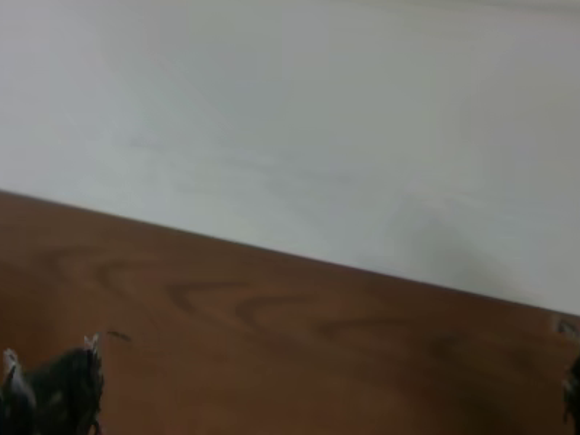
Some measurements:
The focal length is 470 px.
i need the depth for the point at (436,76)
About 0.438 metres.

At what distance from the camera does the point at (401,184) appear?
Close to 0.530 metres.

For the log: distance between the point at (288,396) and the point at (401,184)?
Close to 0.265 metres.

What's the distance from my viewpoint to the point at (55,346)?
The point at (55,346) sits about 0.569 metres away.

